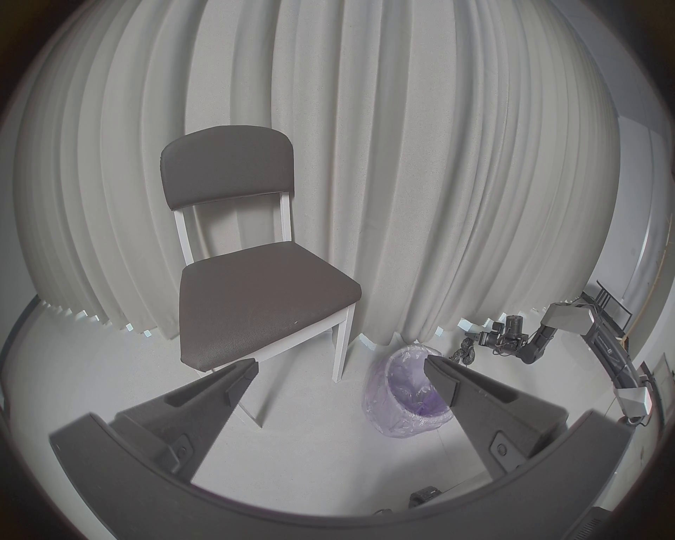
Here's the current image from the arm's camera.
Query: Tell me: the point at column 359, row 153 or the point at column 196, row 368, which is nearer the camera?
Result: the point at column 196, row 368
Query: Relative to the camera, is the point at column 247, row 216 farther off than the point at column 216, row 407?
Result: yes
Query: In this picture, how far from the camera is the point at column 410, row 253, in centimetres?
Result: 56.3cm
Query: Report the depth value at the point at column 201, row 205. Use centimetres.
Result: 48.5cm
